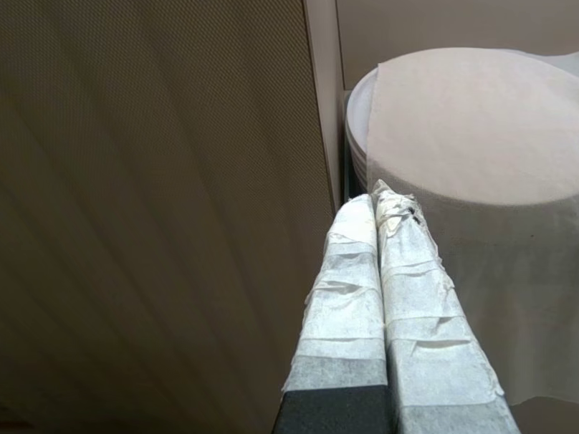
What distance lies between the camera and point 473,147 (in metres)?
0.365

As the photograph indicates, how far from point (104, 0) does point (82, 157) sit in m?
0.150

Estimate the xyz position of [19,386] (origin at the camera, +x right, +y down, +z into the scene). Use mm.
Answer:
(-421, 267, 747)

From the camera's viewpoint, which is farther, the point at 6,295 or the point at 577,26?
the point at 6,295

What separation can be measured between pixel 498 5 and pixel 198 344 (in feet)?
1.884

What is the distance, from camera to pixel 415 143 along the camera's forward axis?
37.4 cm

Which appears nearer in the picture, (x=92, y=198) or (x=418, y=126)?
(x=418, y=126)

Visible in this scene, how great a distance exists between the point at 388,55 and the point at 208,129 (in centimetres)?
29.3

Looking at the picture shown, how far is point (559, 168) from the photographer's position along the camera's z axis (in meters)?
0.341

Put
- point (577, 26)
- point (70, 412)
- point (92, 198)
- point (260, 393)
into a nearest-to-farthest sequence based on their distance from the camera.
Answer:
point (92, 198) < point (577, 26) < point (260, 393) < point (70, 412)

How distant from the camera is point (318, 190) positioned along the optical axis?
0.428 metres

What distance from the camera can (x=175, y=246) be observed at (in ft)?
1.645

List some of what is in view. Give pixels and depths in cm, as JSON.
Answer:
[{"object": "ribbed cabinet door", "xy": [92, 187], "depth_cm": 45.7}]

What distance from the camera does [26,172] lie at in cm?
45.3

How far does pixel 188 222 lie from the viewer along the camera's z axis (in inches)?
18.68

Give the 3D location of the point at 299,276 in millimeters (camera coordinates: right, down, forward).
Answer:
(11, 67, 513)

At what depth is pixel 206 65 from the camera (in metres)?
0.358

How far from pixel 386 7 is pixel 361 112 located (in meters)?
0.206
